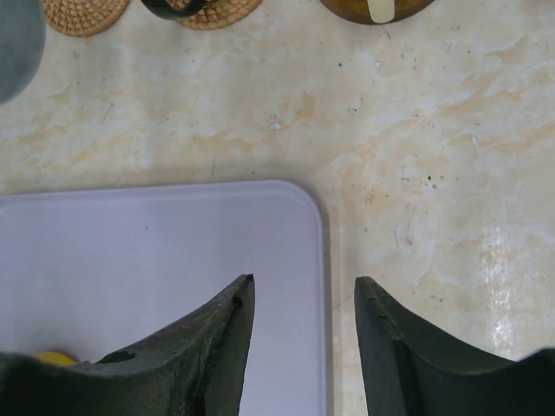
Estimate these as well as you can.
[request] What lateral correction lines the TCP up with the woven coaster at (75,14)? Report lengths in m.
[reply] 0.193 m left
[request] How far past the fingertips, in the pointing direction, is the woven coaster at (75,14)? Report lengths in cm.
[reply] about 26.0 cm
